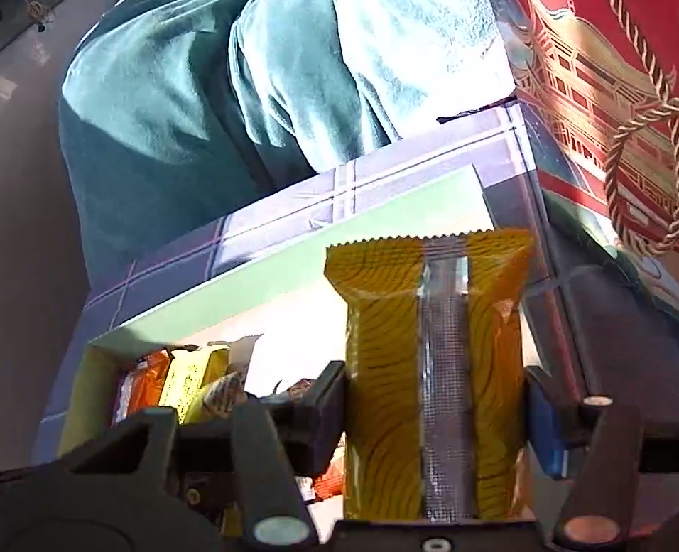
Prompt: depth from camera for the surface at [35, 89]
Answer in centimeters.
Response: 123.2cm

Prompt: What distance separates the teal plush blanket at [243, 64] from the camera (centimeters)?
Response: 61.9cm

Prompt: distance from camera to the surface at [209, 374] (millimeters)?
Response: 389mm

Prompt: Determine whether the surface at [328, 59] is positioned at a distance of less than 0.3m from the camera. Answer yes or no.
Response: No

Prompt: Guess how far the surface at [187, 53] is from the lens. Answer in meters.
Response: 0.629m

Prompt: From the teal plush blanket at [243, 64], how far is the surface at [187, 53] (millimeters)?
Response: 86mm

